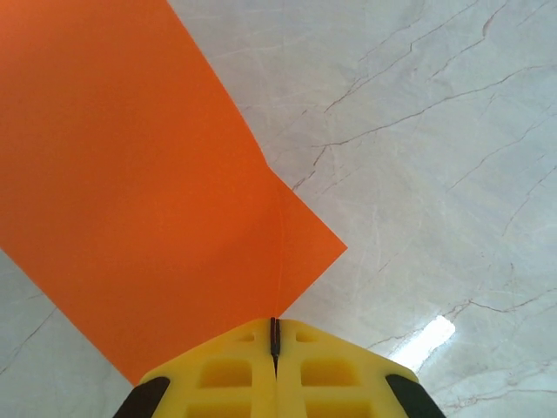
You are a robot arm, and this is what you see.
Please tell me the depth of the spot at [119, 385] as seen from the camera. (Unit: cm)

12.9

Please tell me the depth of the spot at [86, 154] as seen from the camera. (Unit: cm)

14.0

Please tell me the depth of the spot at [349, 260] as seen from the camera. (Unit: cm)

13.8

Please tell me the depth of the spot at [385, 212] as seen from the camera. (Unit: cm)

14.1

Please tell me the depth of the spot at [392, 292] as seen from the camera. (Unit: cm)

13.7

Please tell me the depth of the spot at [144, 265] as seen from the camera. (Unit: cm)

13.5

